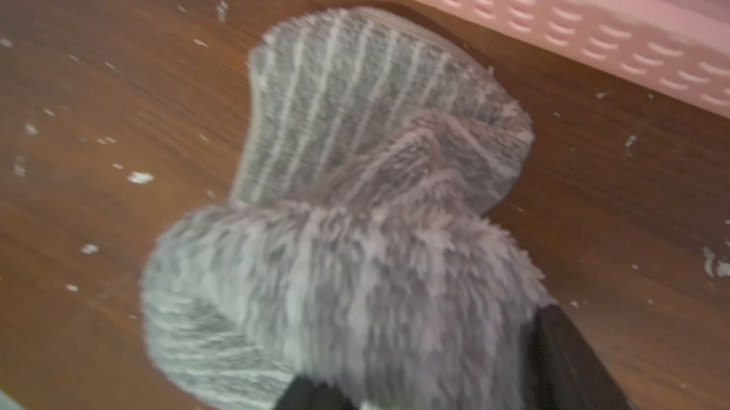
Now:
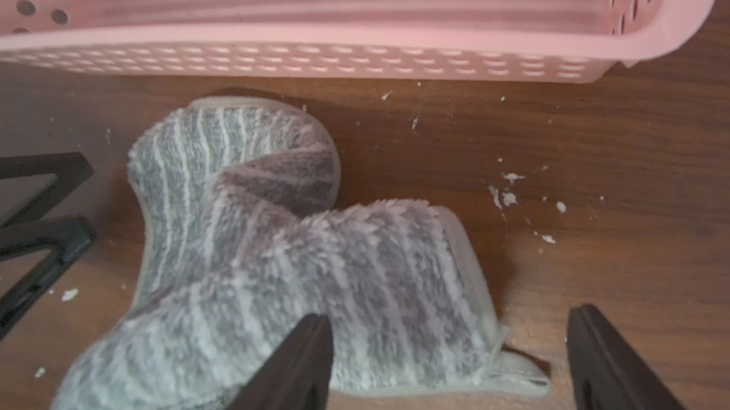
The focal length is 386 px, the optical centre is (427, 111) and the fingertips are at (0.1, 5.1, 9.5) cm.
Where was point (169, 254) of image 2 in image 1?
[274, 165]
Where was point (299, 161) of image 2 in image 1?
[505, 144]
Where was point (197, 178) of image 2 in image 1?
[333, 96]
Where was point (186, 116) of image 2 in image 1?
[350, 22]
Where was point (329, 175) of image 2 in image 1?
[519, 170]
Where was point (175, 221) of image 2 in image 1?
[290, 132]
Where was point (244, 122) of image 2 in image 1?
[420, 60]
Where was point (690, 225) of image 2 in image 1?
out of view
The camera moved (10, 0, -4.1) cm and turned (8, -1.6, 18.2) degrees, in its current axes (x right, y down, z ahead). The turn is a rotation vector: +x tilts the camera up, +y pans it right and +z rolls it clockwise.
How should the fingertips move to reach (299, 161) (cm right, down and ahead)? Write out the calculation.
Same point in image 1: (505, 144)
Lens distortion: small
With the camera's turn undone = (505, 144) rotated by (-8, 1.6, -18.2) degrees = (533, 170)
Shift in x = 533 - 299 = 234 px
Pixels from centre = 533 - 427 = 106 px
Depth = (focal length * move right - pixels from centre * move ahead) / shift = (386 * 10 - 106 * (-4.1)) / 234 = (3860 - (-434.6)) / 234 = 4294.6 / 234 = 18.4 cm
Right of the camera: about -6.2 cm
Down from the camera: about 2.2 cm
Offset = (right, down, depth) - fingertips = (-6.2, 2.2, 18.4) - (0.1, 5.1, 9.5) = (-6.3, -2.9, 8.9) cm
Between the fingers? no
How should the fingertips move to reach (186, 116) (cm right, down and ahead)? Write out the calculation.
Same point in image 1: (350, 22)
Lens distortion: small
With the camera's turn undone = (350, 22) rotated by (-8, 1.6, -18.2) degrees = (347, 103)
Shift in x = 347 - 186 = 161 px
Pixels from centre = 347 - 427 = -80 px
Depth = (focal length * move right - pixels from centre * move ahead) / shift = (386 * 10 - (-80) * (-4.1)) / 161 = (3860 - 328) / 161 = 3532 / 161 = 21.9 cm
Right of the camera = (x - centre x) * depth / focal length = (186 - 427) * 21.9 / 386 = -13.7 cm
Down from the camera = (y - centre y) * depth / focal length = (116 - 111) * 21.9 / 386 = 0.3 cm
Offset = (right, down, depth) - fingertips = (-13.7, 0.3, 21.9) - (0.1, 5.1, 9.5) = (-13.8, -4.8, 12.4) cm
Between the fingers? no
